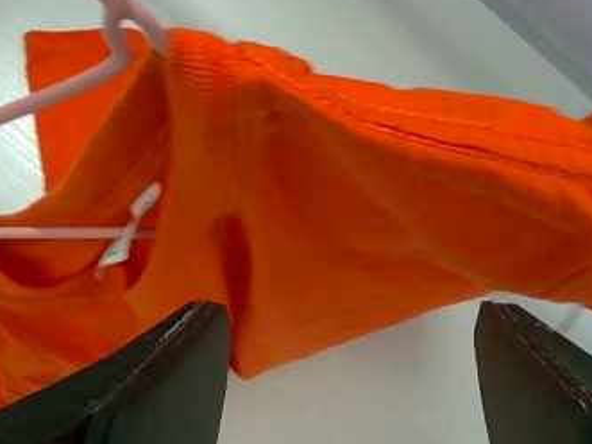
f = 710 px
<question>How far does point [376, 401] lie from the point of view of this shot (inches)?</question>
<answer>21.3 in</answer>
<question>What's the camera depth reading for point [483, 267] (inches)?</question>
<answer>7.4 in</answer>
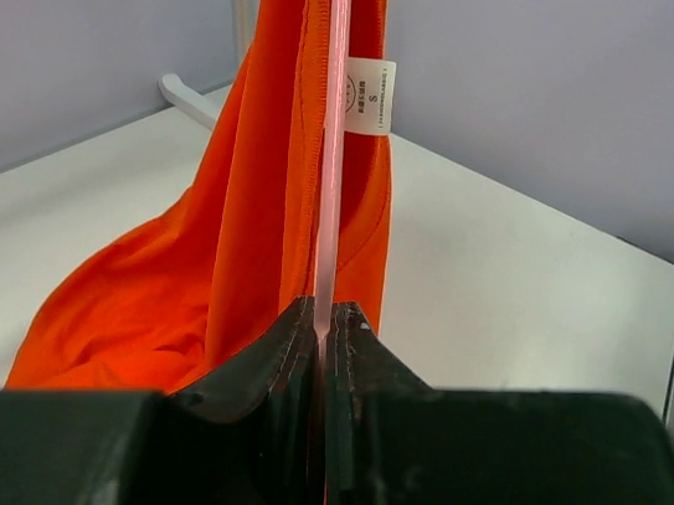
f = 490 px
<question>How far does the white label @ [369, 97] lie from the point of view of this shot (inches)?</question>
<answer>6.6 in</answer>
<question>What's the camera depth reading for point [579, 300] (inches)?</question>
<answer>20.7 in</answer>
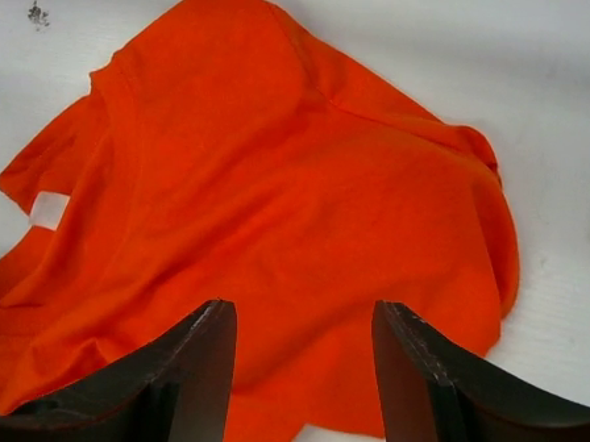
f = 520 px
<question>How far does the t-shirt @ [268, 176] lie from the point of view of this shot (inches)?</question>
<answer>12.4 in</answer>
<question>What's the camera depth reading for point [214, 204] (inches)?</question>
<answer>12.5 in</answer>
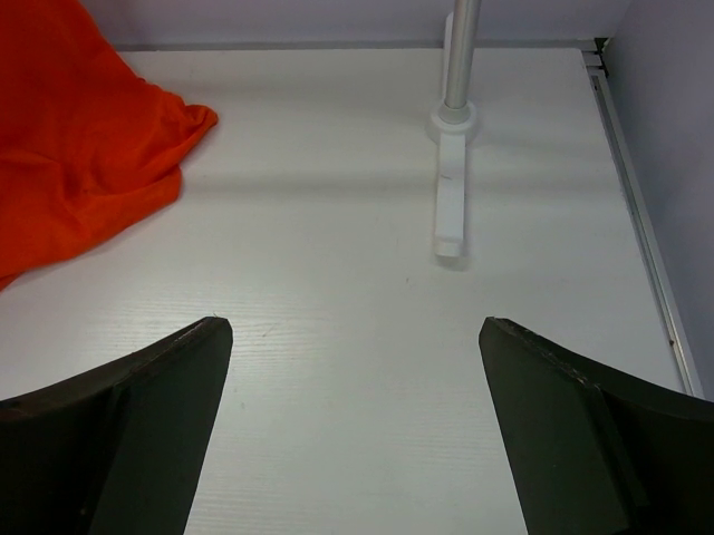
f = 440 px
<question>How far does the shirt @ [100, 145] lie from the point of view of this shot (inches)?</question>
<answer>20.3 in</answer>
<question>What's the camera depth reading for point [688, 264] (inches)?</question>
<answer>18.0 in</answer>
